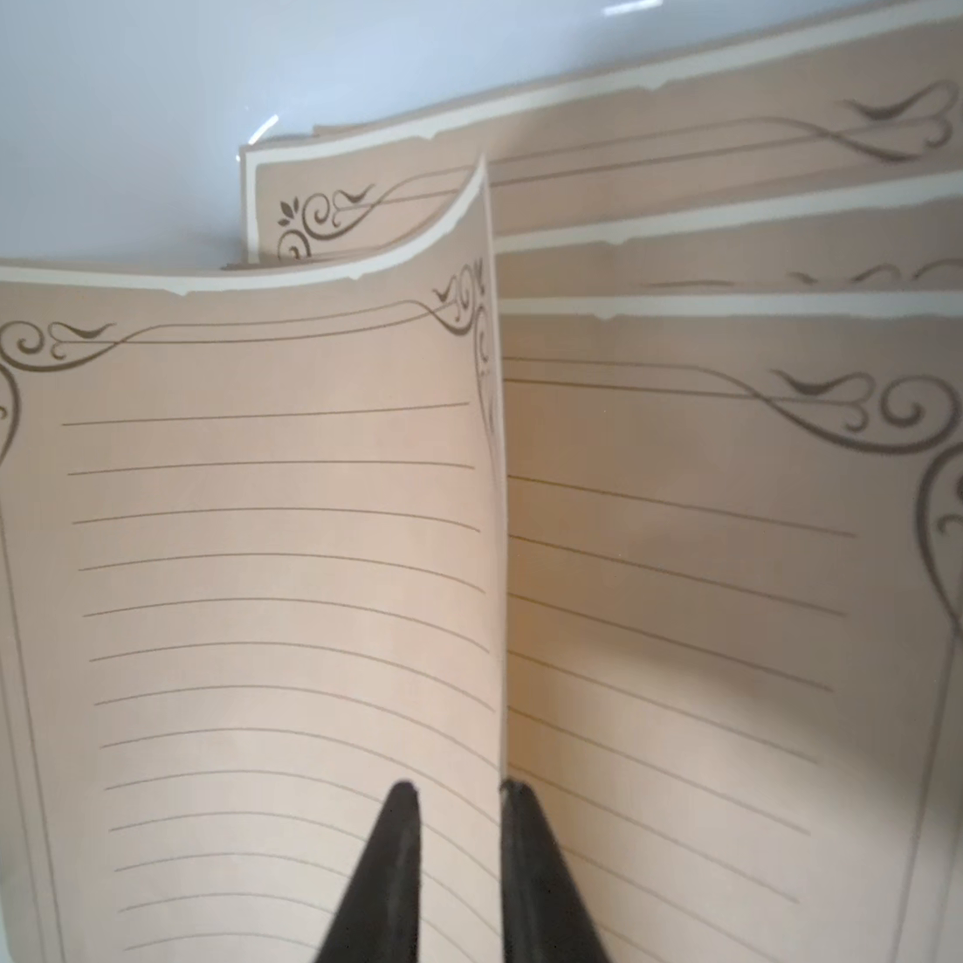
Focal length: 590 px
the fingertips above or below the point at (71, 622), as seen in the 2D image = below
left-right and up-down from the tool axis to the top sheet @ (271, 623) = 5 cm to the left and 2 cm down
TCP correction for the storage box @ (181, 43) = 6 cm to the left and 11 cm up
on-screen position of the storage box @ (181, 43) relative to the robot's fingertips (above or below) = above
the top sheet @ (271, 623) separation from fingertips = 9 cm
